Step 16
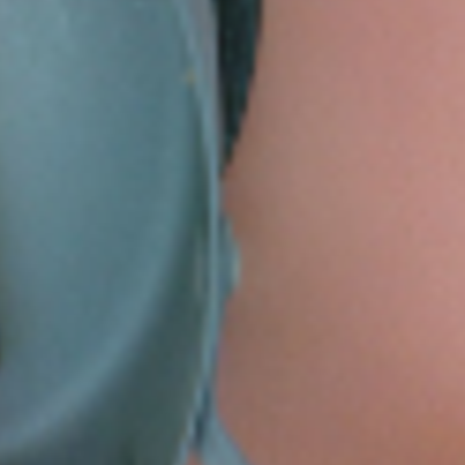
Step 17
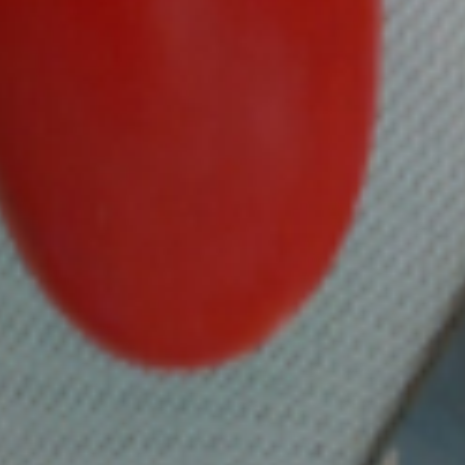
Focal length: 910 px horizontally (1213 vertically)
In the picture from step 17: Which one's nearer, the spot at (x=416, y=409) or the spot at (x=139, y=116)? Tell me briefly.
Should be the spot at (x=139, y=116).
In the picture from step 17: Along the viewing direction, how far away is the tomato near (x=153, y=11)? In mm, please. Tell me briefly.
That's 88 mm.
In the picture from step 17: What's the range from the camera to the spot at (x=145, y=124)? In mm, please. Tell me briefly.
The spot at (x=145, y=124) sits about 92 mm away.
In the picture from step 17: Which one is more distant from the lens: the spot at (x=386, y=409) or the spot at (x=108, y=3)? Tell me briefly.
It's the spot at (x=386, y=409).
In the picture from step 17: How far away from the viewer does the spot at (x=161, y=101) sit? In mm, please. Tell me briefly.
91 mm or so.
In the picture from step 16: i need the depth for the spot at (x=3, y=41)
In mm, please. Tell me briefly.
Around 201 mm.
